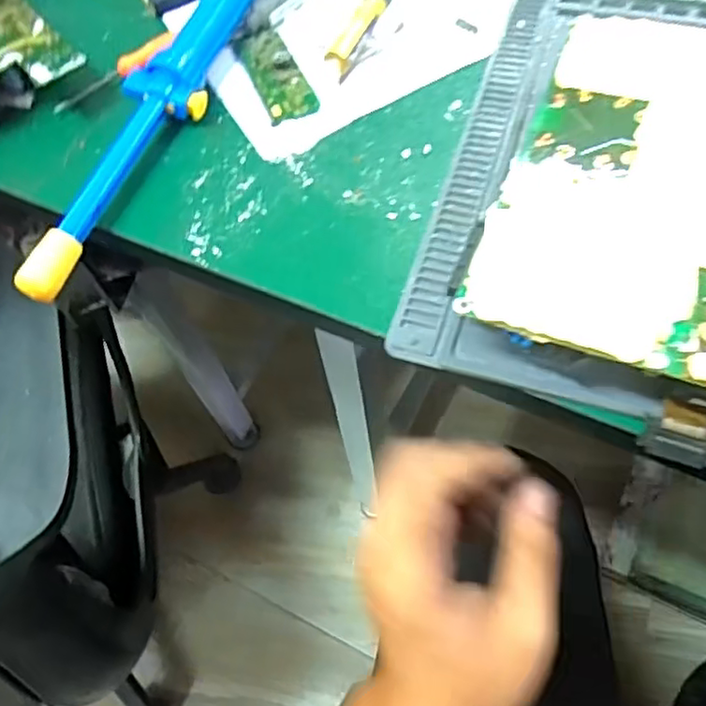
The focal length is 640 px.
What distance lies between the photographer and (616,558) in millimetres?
953

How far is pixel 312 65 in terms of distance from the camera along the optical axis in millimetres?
404

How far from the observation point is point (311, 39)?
416 mm

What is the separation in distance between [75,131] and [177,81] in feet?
0.261

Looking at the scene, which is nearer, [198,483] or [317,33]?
[317,33]

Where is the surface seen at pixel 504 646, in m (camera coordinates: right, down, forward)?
(0.058, 0.112, 0.245)

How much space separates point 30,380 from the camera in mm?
454

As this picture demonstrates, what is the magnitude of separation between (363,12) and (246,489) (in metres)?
0.824

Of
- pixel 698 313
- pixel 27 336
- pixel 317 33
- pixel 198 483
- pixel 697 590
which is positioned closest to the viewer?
pixel 698 313

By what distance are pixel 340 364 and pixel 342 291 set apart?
291 mm

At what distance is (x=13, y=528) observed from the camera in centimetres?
40.8

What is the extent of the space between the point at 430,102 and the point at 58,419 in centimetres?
32.0

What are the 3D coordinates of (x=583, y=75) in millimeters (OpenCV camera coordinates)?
(117, -141, 326)

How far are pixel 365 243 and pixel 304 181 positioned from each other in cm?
5.9

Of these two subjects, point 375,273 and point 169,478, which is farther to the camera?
point 169,478

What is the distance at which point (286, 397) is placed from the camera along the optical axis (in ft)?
3.505

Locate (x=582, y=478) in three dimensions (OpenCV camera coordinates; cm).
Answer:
(34.2, 18.7, 95.6)

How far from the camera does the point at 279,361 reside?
1052 millimetres

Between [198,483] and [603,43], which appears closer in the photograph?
[603,43]

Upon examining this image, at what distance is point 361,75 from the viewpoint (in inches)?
15.62

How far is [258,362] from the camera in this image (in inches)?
41.04

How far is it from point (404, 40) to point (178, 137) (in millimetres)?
157

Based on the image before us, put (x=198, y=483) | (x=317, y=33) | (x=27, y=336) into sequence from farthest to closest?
(x=198, y=483) > (x=27, y=336) > (x=317, y=33)
